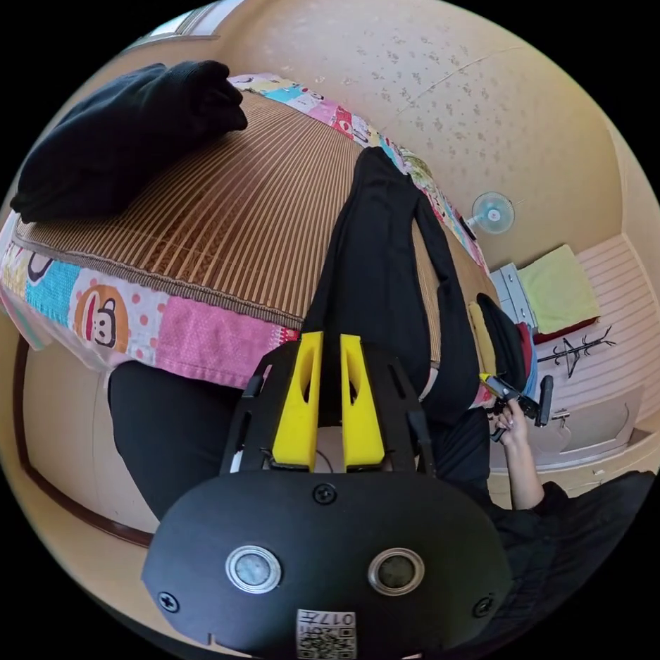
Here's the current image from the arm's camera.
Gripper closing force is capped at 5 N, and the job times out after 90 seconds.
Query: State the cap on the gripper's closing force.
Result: The closing force is capped at 5 N.
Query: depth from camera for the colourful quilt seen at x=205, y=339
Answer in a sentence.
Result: From the lens, the colourful quilt seen at x=205, y=339 is about 18.7 centimetres away.
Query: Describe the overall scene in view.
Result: A gripper is held over a bed in a bedroom, where black trousers are laid out and a dark folded bundle sits to the left. The bed has a brown striped mat over patterned patchwork bedding, with a small fan and a pile of folded clothes towards the right. A person's hand holds another black and yellow device near the clothes.
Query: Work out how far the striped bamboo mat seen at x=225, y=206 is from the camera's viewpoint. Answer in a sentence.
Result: The striped bamboo mat seen at x=225, y=206 lies at roughly 23.4 centimetres from the camera.
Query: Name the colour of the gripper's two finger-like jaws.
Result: Bright yellow
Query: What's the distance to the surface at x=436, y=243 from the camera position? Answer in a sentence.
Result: The depth at the surface at x=436, y=243 is 65.4 centimetres.
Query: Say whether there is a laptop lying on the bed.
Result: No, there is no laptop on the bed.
